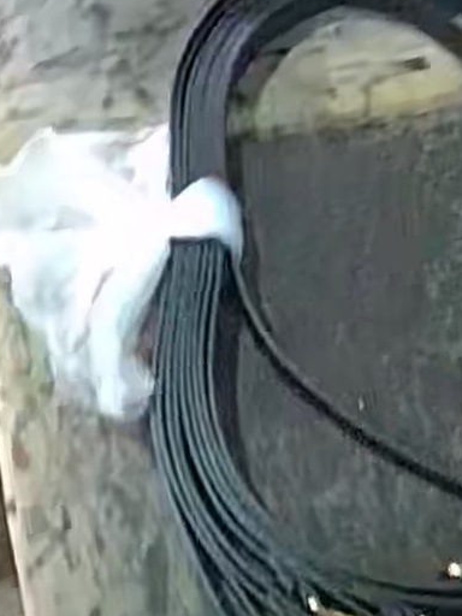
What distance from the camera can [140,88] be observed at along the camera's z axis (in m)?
0.778

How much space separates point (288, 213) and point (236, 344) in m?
0.117

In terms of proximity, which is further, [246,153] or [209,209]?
[246,153]

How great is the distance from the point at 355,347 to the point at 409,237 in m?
0.098

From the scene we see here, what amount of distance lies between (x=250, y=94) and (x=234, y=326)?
0.224 m

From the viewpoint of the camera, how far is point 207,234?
0.641 meters

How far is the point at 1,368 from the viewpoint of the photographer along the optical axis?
0.638 m

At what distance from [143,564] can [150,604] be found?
25 millimetres

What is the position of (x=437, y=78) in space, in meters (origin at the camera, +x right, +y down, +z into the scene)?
(0.166, -0.181, 0.777)

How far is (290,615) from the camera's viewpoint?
533mm

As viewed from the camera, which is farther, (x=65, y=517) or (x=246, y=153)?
(x=246, y=153)

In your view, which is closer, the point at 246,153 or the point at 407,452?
the point at 407,452

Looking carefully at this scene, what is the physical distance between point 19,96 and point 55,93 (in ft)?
0.092

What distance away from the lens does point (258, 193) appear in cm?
70.6

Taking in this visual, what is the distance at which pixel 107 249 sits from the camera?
25.16 inches

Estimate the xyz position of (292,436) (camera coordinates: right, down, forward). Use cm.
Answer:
(4.0, 8.4, 60.9)

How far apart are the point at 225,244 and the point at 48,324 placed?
0.136m

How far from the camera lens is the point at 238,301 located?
2.088 feet

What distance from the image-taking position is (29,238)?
62.6cm

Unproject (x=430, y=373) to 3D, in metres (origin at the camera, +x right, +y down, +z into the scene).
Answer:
(0.134, 0.045, 0.631)

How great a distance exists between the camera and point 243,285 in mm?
640
